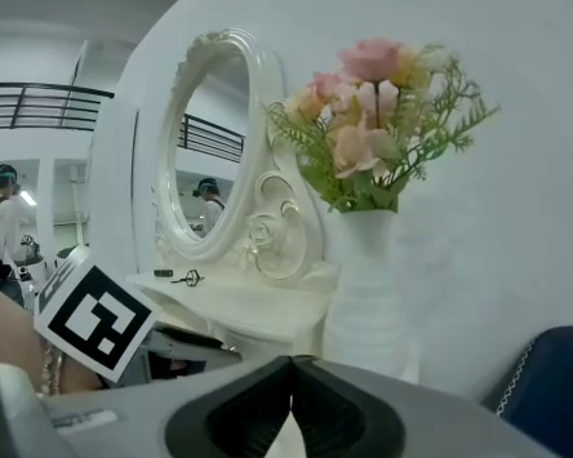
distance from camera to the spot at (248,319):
21 cm
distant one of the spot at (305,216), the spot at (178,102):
the spot at (178,102)
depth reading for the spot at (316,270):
29 cm
